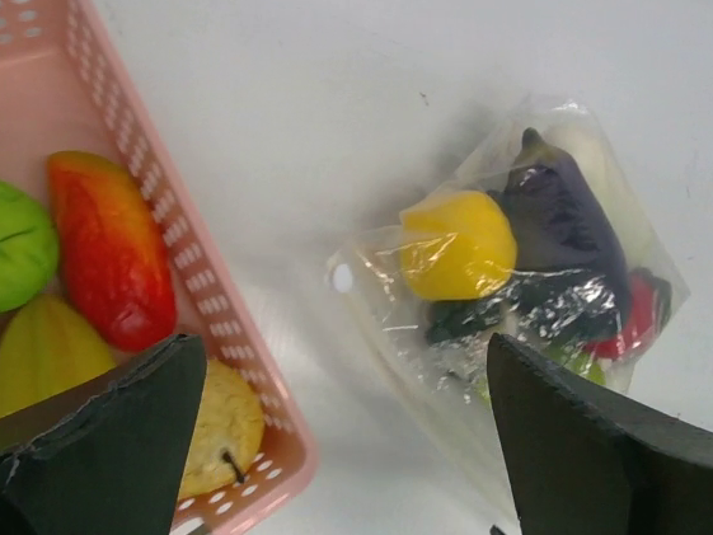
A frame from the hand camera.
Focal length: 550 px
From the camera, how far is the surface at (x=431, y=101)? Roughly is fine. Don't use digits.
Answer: Forty-five centimetres
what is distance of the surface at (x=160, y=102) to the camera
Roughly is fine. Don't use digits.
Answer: Thirty-six centimetres
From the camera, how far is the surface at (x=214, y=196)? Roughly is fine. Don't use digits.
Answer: Thirty-six centimetres
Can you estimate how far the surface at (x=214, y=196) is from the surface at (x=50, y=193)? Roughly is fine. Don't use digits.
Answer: Ten centimetres
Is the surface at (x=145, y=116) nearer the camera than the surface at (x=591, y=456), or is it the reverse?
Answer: The surface at (x=591, y=456)
